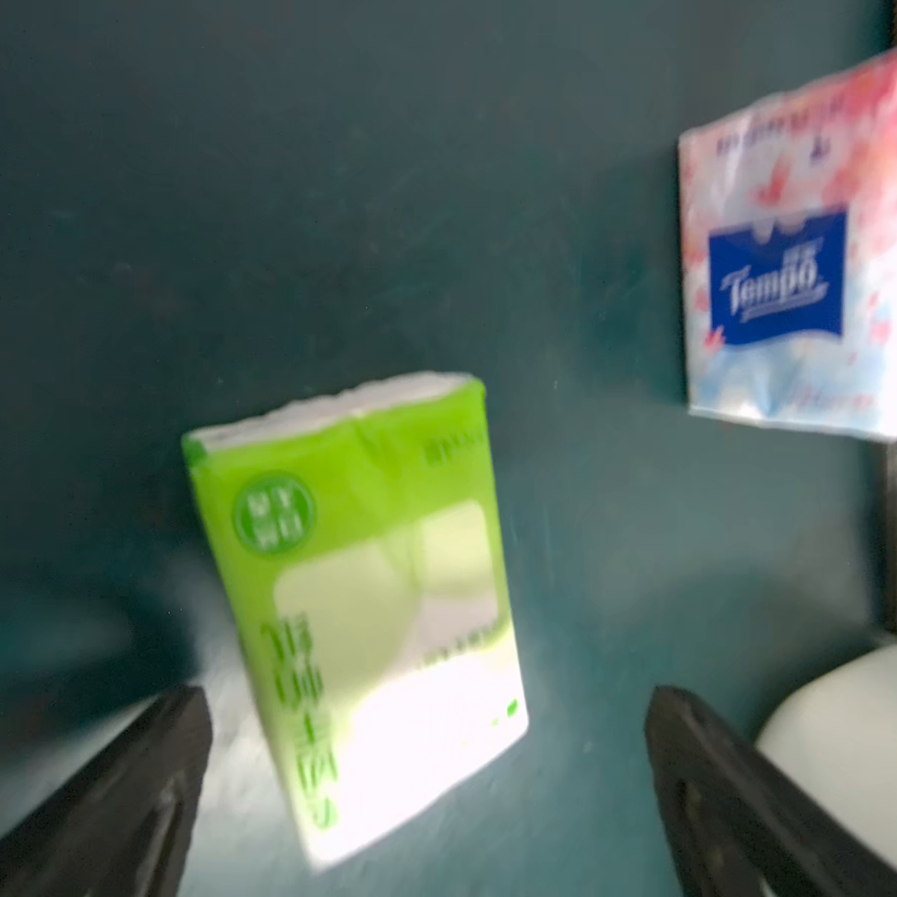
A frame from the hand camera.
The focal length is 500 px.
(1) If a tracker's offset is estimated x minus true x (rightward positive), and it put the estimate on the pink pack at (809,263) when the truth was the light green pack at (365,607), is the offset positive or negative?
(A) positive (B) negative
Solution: A
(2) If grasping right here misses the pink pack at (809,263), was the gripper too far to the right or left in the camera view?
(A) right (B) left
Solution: B
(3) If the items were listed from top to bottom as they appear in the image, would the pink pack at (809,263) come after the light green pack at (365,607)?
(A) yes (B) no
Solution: B
